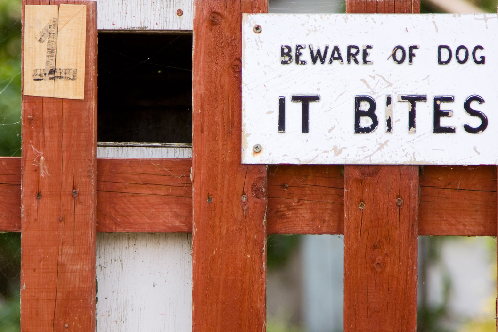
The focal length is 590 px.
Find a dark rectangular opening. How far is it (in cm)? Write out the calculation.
Pixel: (145, 87)
Opposite edges: (145, 33), (145, 141)
Apparent size = 141 − 33 = 108 px
Actual size ≈ 15.9 cm
Depth = focal length × actual size / apparent size = 590 × 15.9 / 108 = 86.9 cm
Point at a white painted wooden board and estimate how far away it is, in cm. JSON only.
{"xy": [381, 88], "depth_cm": 66.6}
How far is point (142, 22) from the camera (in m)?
0.72
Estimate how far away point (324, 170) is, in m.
0.68
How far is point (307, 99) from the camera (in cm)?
66.6
